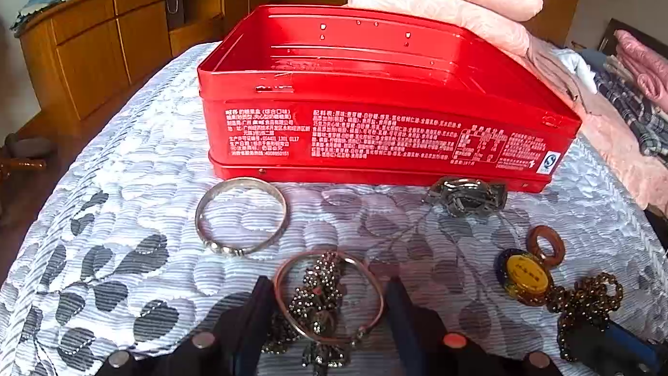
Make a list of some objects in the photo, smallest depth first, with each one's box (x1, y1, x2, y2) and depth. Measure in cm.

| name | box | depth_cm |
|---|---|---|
| red tin box | [198, 5, 581, 192] | 12.9 |
| brown ring | [526, 225, 566, 269] | 15.3 |
| silver bangle | [195, 177, 288, 257] | 16.3 |

